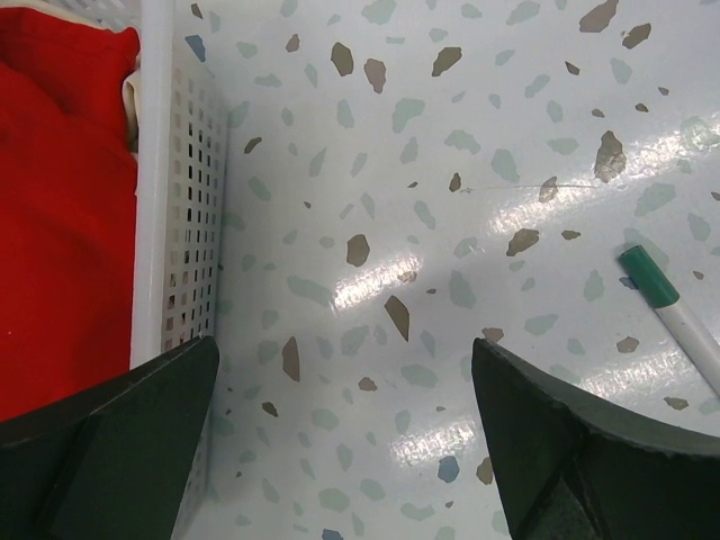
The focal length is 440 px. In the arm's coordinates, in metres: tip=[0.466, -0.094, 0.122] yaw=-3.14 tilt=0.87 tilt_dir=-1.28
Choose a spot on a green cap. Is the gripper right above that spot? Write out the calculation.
Green cap: at (658, 291)
Where the gripper would land: (409, 313)
Offset right in the picture ≈ 0.123 m
Offset up in the picture ≈ 0.016 m
Picture right, in the arm's axes = (cos(yaw), sin(yaw)) = (cos(-3.14), sin(-3.14)) = (-1.000, -0.002)
Picture up, in the arm's axes = (-sin(yaw), cos(yaw)) = (0.002, -1.000)
Move = offset right × picture right + offset up × picture up = 0.123 × (-1.000, -0.002) + 0.016 × (0.002, -1.000) = (-0.123, -0.016) m
Goal = tip + move = (0.466, -0.094) + (-0.123, -0.016) = (0.343, -0.110) m
Length of the move = √((-0.123)² + (-0.016)²) = 0.124 m
Lined up (within 0.02 m)? 0.124 ≥ 0.02, so no
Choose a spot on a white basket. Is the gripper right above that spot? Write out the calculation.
White basket: at (183, 117)
Where the gripper would land: (409, 313)
Offset right in the picture ≈ -0.094 m
Offset up in the picture ≈ 0.097 m
Picture right, in the arm's axes = (cos(yaw), sin(yaw)) = (cos(-3.14), sin(-3.14)) = (-1.000, -0.002)
Picture up, in the arm's axes = (-sin(yaw), cos(yaw)) = (0.002, -1.000)
Move = offset right × picture right + offset up × picture up = -0.094 × (-1.000, -0.002) + 0.097 × (0.002, -1.000) = (0.094, -0.097) m
Goal = tip + move = (0.466, -0.094) + (0.094, -0.097) = (0.560, -0.191) m
Length of the move = √(0.094² + (-0.097)²) = 0.135 m
Lined up (within 0.02 m)? 0.135 ≥ 0.02, so no
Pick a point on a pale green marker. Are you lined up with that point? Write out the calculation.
Pale green marker: at (695, 340)
Where the gripper would land: (409, 313)
Offset right in the picture ≈ 0.140 m
Offset up in the picture ≈ -0.007 m
Picture right, in the arm's axes = (cos(yaw), sin(yaw)) = (cos(-3.14), sin(-3.14)) = (-1.000, -0.002)
Picture up, in the arm's axes = (-sin(yaw), cos(yaw)) = (0.002, -1.000)
Move = offset right × picture right + offset up × picture up = 0.140 × (-1.000, -0.002) + (-0.007) × (0.002, -1.000) = (-0.140, 0.007) m
Goal = tip + move = (0.466, -0.094) + (-0.140, 0.007) = (0.326, -0.087) m
Length of the move = √((-0.140)² + 0.007²) = 0.140 m
Lined up (within 0.02 m)? 0.140 ≥ 0.02, so no
